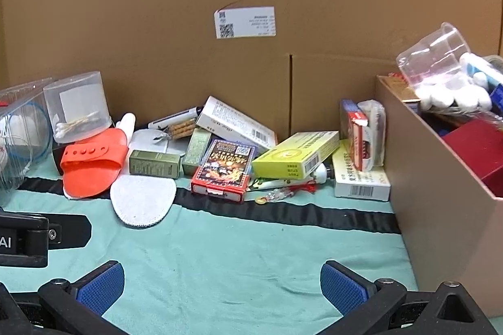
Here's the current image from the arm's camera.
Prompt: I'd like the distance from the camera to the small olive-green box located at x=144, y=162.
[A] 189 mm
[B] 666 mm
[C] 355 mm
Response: [C] 355 mm

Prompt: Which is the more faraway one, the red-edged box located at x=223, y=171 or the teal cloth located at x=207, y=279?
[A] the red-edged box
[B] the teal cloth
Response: [A] the red-edged box

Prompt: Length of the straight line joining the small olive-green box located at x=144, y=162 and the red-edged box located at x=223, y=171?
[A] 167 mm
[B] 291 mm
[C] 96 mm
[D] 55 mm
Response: [C] 96 mm

